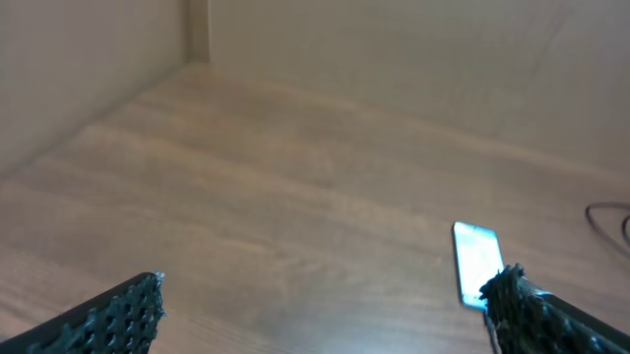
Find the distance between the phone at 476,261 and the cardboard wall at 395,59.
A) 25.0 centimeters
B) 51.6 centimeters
B
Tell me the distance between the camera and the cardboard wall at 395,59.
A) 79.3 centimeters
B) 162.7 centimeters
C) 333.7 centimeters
A
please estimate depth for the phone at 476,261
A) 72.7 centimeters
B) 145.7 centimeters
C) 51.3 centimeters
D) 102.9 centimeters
C
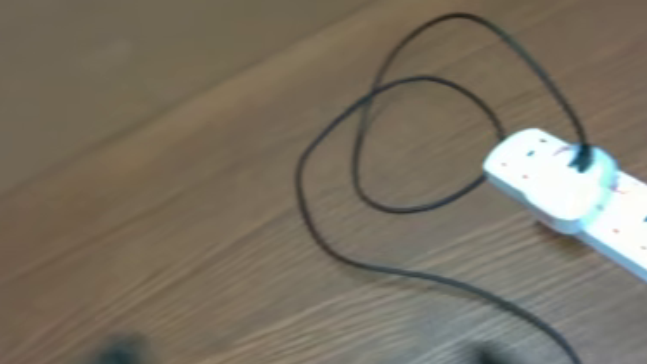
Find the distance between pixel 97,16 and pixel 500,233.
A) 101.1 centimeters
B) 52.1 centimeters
B
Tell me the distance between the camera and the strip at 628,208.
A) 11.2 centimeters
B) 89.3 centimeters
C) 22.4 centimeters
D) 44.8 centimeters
D
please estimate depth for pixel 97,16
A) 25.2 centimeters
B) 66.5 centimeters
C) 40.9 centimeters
B
